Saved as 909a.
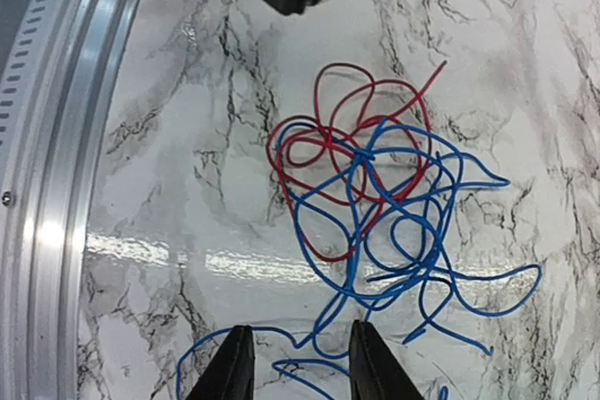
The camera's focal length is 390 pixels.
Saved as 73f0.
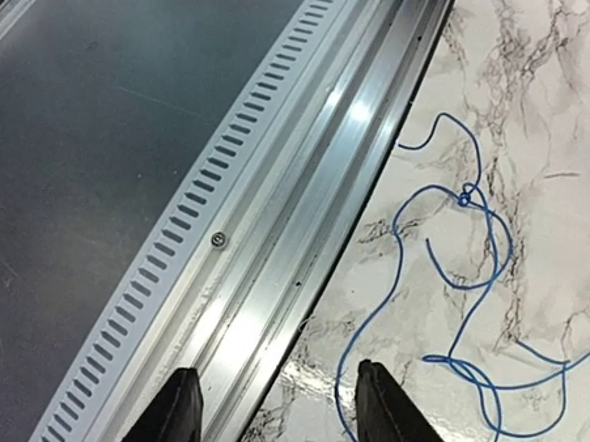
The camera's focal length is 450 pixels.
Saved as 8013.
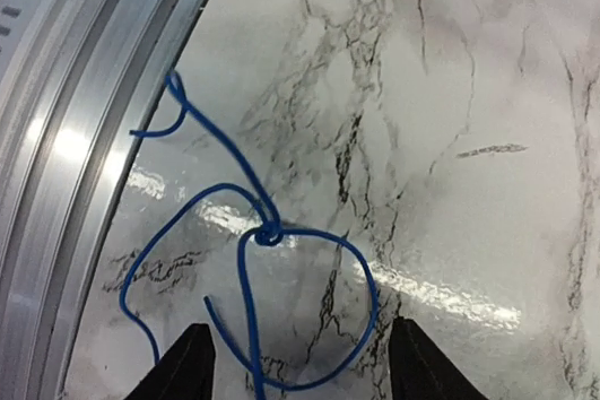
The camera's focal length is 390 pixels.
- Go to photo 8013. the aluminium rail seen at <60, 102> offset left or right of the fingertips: left: 103 mm
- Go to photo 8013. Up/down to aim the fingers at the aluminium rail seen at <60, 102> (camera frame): up
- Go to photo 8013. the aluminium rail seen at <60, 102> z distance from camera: 145 mm
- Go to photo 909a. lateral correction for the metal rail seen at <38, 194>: left: 176 mm
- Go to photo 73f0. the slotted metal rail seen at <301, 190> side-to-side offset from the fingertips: right: 17 mm
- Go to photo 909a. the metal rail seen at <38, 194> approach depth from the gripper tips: 124 mm
